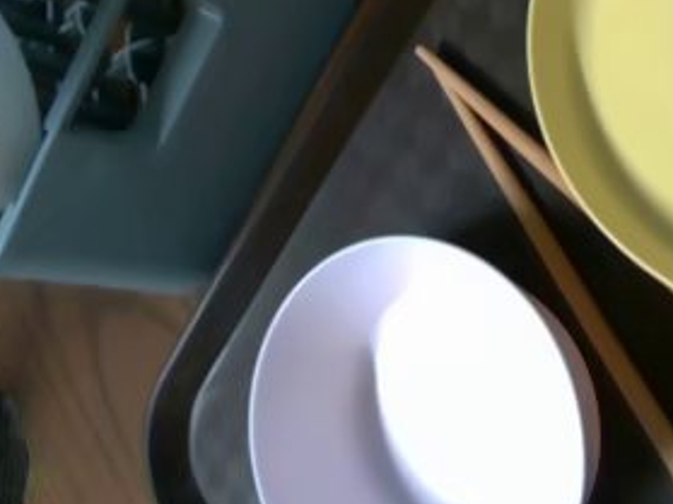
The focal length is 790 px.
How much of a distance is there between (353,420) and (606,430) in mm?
93

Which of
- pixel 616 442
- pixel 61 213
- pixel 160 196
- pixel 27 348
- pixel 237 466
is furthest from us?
pixel 27 348

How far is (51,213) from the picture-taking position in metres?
0.293

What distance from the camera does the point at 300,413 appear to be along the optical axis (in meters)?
0.285

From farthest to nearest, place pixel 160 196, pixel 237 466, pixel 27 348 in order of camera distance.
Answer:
pixel 27 348 → pixel 237 466 → pixel 160 196

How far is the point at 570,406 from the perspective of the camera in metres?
0.208

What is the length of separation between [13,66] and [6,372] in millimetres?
233

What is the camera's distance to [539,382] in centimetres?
25.7

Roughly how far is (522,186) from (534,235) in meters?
0.018

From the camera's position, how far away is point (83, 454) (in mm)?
412

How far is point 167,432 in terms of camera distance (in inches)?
14.25

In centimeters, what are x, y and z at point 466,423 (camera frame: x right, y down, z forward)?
(4.6, 5.9, 27.5)

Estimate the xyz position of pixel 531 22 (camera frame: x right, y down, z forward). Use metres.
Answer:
(0.064, -0.075, 0.246)

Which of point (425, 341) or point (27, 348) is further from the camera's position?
point (27, 348)

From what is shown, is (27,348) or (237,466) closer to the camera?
(237,466)

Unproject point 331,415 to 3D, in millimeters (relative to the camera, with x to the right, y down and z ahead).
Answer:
(-1, 59, 292)

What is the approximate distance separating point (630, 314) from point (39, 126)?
215 mm

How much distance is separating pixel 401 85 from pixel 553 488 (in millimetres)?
155

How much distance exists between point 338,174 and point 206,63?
68 millimetres

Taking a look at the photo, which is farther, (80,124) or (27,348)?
(27,348)

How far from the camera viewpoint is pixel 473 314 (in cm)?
26.8

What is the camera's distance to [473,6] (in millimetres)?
284

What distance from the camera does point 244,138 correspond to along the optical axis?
32.8cm
